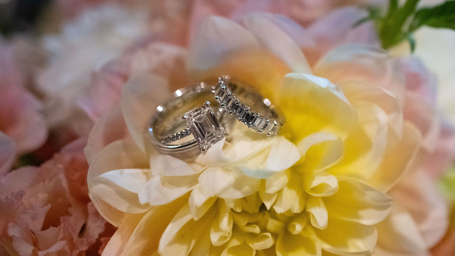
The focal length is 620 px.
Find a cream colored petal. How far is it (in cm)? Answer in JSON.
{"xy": [252, 155], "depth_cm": 15.5}
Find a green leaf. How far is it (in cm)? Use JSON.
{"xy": [454, 13], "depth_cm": 17.6}
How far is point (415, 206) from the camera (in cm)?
17.0
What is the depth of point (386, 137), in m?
0.15
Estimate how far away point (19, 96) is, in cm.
19.0
